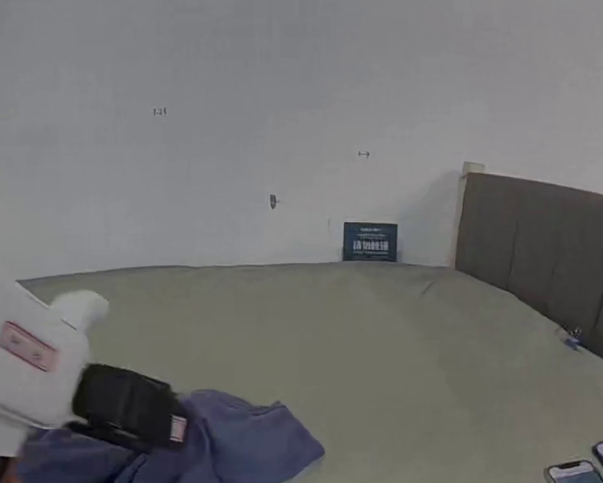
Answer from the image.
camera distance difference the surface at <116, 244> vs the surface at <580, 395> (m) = 0.70
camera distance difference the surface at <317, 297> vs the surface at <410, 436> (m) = 0.46
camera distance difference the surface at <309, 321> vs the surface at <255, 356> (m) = 0.14
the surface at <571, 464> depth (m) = 0.32
